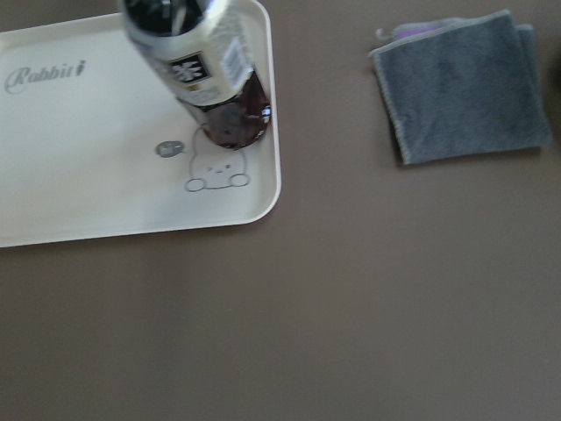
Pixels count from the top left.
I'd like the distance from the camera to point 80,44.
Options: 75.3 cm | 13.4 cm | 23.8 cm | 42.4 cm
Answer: 42.4 cm
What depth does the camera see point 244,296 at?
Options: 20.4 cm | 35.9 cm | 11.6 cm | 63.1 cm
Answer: 35.9 cm
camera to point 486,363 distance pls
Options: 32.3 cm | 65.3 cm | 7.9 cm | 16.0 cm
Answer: 32.3 cm
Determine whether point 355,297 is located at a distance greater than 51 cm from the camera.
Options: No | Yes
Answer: No
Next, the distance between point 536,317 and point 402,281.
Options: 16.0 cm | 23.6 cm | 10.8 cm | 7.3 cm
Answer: 10.8 cm
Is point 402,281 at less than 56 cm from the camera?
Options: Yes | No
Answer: Yes
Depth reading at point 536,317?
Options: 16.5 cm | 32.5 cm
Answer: 32.5 cm
